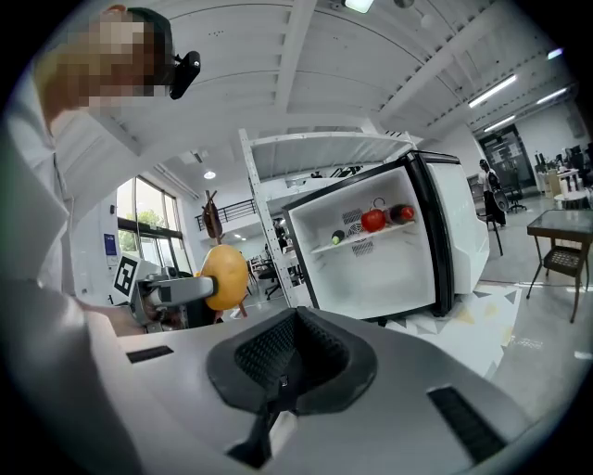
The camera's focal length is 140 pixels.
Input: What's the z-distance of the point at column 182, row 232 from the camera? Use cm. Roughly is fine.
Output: 491 centimeters
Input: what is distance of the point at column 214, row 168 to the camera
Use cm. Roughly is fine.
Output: 454 centimeters
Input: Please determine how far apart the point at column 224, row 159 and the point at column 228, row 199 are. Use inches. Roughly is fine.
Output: 76 inches
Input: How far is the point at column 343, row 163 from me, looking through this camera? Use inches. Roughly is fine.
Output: 63 inches
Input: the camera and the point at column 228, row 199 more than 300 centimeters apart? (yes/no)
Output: yes
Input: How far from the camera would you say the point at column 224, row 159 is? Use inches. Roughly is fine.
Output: 169 inches
